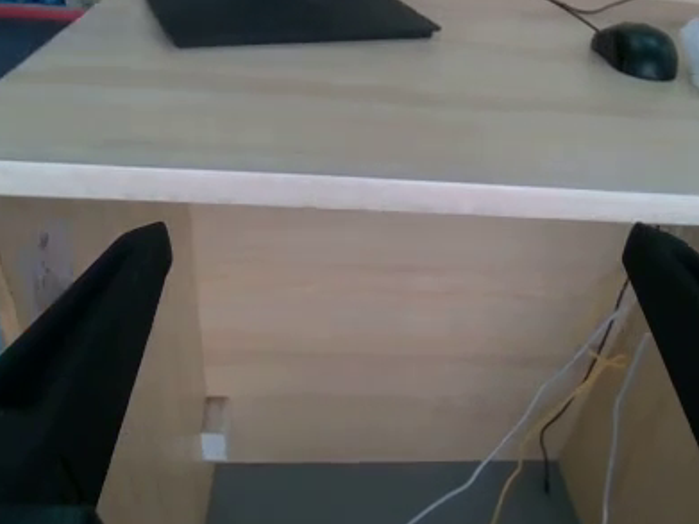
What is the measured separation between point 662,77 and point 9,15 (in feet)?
5.78

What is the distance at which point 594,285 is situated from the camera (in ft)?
3.07

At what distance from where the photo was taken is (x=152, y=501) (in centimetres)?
66.4

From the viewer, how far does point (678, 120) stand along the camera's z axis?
39.7cm

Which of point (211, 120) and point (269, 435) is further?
point (269, 435)

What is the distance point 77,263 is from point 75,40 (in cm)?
15.7

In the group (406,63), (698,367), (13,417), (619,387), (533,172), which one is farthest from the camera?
(619,387)

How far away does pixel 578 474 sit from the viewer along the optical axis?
3.710 feet

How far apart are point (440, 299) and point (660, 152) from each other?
0.59 metres

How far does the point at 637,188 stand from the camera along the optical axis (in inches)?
12.75

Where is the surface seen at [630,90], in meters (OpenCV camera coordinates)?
(0.214, -0.131, 0.433)

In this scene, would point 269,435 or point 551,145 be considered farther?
point 269,435

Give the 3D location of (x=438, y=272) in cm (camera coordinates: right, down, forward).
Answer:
(13.9, 1.7, 89.6)

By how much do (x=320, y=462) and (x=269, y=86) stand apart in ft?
3.14

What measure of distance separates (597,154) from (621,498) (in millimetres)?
869

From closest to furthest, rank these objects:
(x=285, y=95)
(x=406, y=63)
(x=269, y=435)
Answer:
(x=285, y=95), (x=406, y=63), (x=269, y=435)

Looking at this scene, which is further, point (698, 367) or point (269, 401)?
point (269, 401)

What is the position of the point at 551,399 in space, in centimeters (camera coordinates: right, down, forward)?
(38.9, 26.5, 109.9)

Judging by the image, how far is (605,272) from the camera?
919 mm

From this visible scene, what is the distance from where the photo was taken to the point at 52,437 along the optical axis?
0.253 ft

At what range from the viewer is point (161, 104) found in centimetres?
34.7

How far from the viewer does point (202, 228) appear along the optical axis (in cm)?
81.5

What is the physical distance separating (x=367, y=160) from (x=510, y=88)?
0.15 metres
